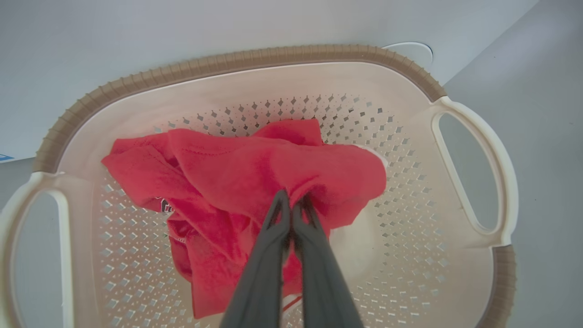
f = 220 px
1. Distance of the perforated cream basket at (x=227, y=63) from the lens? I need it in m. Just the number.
0.162
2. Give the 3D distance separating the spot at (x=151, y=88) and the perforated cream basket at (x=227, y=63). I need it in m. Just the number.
0.062
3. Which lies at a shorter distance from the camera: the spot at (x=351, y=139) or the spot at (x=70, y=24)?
spot at (x=70, y=24)
